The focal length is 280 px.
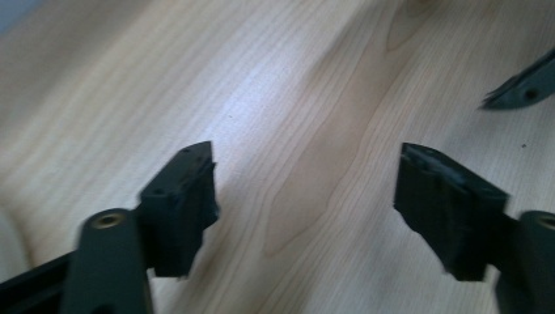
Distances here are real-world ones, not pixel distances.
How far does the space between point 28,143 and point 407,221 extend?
0.155 m

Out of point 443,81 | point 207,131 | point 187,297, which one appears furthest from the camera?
point 443,81

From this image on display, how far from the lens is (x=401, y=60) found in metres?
0.155

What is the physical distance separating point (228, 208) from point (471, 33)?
0.173 metres

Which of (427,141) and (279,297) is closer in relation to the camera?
(279,297)

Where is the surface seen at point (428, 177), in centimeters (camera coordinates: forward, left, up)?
(8.0, -4.3, -0.6)

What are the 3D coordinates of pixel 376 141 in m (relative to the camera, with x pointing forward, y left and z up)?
(0.139, -0.049, 0.007)

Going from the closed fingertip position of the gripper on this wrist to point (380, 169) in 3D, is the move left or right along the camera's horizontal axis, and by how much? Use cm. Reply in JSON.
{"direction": "right", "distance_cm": 3.9}

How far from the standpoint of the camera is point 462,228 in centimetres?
6.7

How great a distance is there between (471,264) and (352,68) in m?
0.110

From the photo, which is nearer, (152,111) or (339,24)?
(152,111)

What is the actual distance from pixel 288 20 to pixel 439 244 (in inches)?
5.19

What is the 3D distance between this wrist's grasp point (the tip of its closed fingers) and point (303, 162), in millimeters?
20

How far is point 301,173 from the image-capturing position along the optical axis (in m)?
0.130

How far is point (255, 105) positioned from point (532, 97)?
10.4cm

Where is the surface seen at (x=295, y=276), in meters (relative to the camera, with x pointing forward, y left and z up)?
(0.117, -0.008, -0.050)

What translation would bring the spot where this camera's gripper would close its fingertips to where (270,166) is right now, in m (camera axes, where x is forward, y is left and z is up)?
(0.017, 0.013, 0.002)

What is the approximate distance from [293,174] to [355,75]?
0.064 m

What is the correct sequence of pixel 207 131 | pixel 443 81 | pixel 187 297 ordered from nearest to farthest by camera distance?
1. pixel 187 297
2. pixel 207 131
3. pixel 443 81

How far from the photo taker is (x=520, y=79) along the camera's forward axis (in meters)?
0.093

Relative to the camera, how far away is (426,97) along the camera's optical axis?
0.150 metres

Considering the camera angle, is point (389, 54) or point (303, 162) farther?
point (389, 54)

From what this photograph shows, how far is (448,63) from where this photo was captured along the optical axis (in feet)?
0.520

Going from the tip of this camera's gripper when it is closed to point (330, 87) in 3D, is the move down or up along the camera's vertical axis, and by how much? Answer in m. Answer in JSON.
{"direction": "up", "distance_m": 0.042}

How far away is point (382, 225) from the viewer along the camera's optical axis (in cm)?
12.7

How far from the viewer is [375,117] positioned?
5.64 inches

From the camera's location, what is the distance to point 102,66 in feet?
0.446
